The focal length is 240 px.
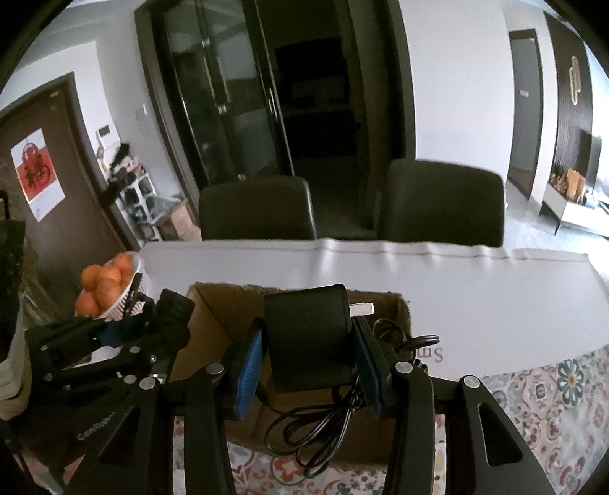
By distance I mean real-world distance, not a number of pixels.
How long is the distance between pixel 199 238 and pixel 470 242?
5.818ft

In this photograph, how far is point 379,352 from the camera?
0.271ft

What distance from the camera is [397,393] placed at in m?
0.062

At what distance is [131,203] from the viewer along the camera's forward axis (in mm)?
1491

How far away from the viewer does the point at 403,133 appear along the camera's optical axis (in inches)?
40.81

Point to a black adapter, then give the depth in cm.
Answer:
(308,339), 10.7 cm

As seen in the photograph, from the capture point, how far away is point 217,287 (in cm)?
24.4

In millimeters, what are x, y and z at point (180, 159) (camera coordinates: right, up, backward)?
(-882, 636, -1436)

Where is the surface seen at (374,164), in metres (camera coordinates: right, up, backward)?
(0.439, 0.534, -1.391)

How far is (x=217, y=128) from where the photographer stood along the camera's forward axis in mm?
1337

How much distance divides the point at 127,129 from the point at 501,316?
2.269 m

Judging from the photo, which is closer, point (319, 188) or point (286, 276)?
point (286, 276)

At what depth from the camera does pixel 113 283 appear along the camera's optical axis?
385 millimetres

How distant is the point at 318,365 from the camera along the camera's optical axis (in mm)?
104

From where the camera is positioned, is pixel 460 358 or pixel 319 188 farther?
pixel 319 188

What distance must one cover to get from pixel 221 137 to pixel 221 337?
1.449 m

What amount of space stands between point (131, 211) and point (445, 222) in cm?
205.8

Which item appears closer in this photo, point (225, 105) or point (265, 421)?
point (265, 421)
